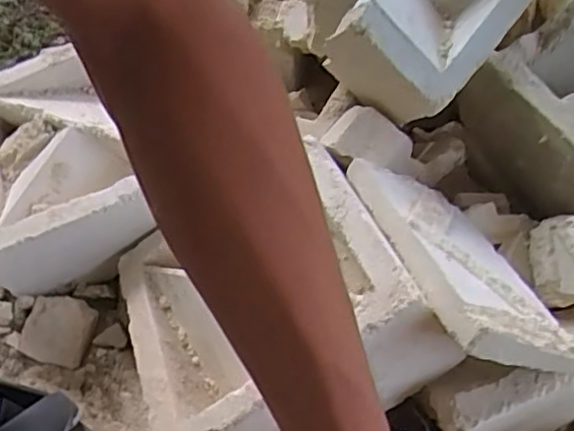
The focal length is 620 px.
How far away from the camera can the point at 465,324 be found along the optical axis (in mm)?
360

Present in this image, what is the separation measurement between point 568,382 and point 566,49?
0.991ft

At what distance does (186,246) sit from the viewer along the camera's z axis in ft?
0.856

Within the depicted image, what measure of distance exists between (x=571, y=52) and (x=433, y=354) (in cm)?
31.7

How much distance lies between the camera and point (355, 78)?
537 mm

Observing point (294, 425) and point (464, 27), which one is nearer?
point (294, 425)

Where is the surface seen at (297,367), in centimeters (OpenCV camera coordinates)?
(0.4, 6.1, 25.2)

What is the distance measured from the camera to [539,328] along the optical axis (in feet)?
1.288

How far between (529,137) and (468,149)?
0.082 m

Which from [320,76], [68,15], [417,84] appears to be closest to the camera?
[68,15]

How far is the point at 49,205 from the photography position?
506 mm

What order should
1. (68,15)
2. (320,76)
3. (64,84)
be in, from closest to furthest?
(68,15) < (64,84) < (320,76)

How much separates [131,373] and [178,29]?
35.4 cm

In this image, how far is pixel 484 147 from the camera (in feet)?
1.877

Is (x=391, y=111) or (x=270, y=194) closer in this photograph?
(x=270, y=194)

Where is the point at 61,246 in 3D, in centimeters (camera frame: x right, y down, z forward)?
(-18.2, 2.5, 50.4)

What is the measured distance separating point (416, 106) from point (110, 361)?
324 millimetres

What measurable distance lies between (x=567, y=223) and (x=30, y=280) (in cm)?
44.2

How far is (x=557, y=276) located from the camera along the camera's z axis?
479mm

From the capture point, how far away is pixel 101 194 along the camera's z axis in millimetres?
499

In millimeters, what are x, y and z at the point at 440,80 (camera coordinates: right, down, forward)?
(120, -105, 485)

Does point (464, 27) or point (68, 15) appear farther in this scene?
point (464, 27)

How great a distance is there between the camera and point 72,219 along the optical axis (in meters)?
0.490
